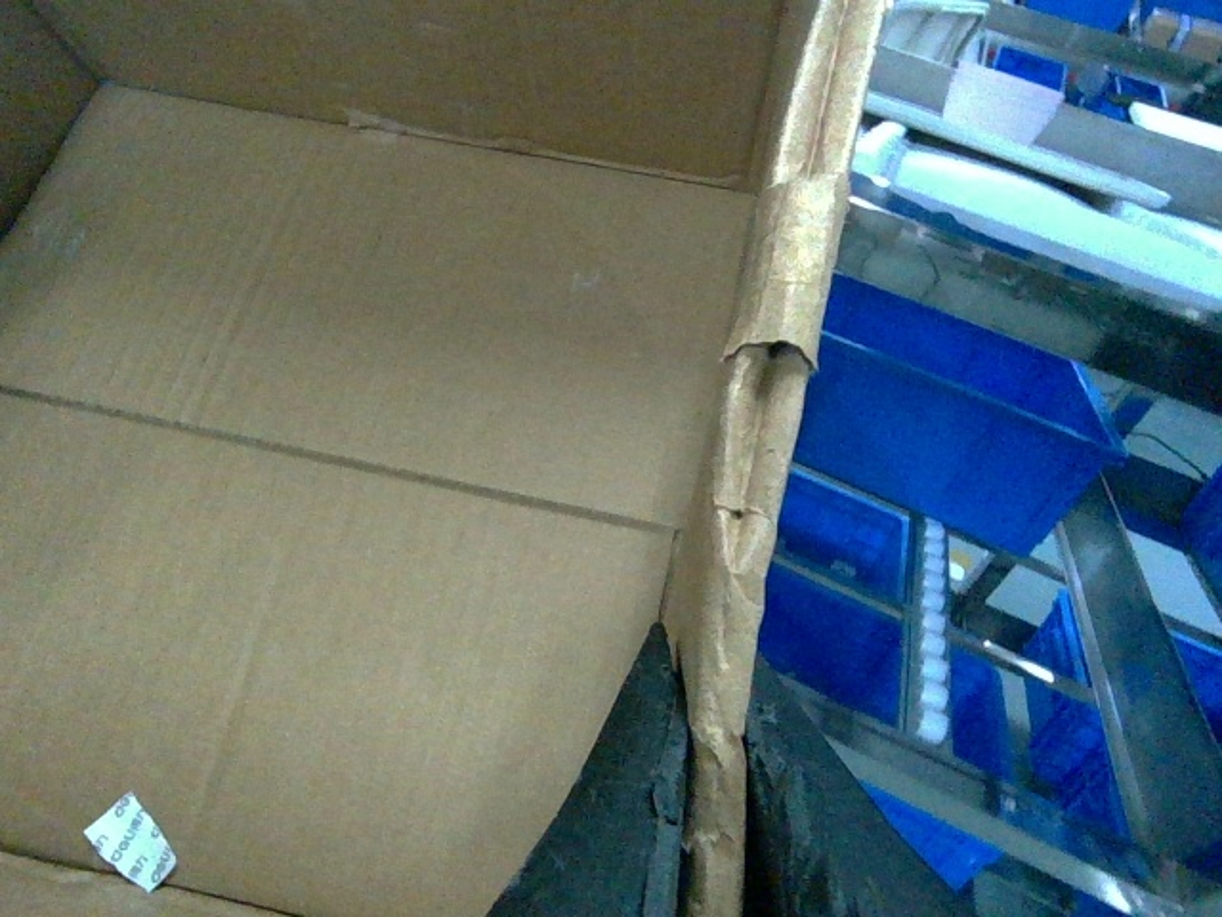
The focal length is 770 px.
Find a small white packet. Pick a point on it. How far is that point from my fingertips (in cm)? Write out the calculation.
Where the fingertips would meet: at (690, 648), depth ≈ 10.1 cm
Small white packet: at (121, 837), depth ≈ 24.3 cm
Ahead = object depth - fingertip depth = 24.3 - 10.1 = 14.2 cm
Right of the fingertips ≈ -16.7 cm
Down from the fingertips ≈ 9.2 cm
Straight-line distance = √(ahead² + right² + down²) = √(14.2² + (-16.7)² + 9.2²) = 23.8 cm
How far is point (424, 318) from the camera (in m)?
0.302
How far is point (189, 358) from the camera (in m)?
0.297
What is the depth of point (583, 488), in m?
0.279
